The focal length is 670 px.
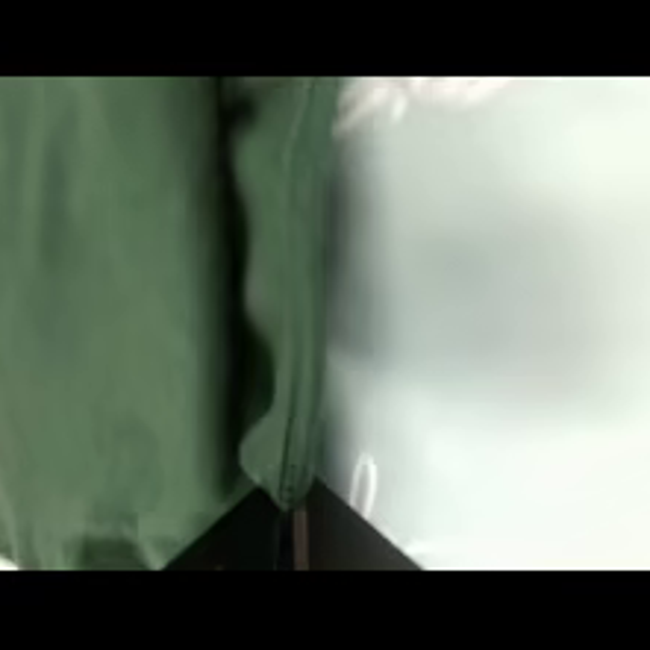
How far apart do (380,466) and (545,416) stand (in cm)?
5.1

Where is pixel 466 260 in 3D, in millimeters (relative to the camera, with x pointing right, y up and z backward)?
(33, 15, -163)

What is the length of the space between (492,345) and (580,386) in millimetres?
22

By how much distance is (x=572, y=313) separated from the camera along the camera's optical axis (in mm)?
155

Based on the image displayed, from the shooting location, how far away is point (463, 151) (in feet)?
0.508

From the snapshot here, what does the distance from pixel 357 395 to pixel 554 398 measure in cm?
5.3

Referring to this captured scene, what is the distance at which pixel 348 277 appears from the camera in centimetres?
18.0

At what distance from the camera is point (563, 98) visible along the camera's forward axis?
0.466ft

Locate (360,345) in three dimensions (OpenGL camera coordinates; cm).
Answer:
(1.0, -0.6, -18.5)

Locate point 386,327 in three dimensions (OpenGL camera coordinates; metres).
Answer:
(0.016, -0.001, -0.179)

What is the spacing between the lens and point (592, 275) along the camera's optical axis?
150 millimetres

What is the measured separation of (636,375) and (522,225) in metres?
0.042

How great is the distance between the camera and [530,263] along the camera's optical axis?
156 mm

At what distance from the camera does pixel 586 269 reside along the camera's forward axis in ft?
0.494

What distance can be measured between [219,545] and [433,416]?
0.070m

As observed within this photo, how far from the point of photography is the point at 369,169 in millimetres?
167

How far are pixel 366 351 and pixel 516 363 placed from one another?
40 millimetres

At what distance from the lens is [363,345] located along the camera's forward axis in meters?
0.185
